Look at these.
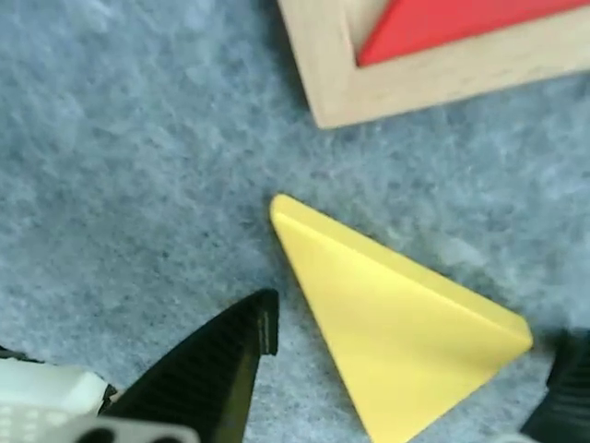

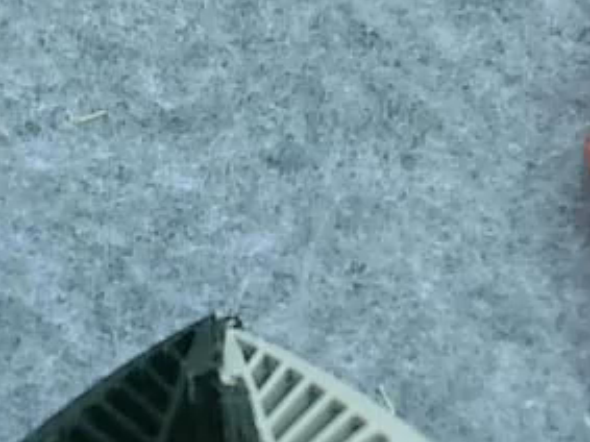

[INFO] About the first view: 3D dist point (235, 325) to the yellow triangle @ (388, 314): 3.8 cm
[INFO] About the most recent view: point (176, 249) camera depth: 13.5 cm
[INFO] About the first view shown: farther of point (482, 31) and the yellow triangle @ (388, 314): the yellow triangle @ (388, 314)
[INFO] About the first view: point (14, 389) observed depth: 14.6 cm
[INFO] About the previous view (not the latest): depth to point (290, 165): 9.5 cm
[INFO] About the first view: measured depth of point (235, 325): 10.4 cm
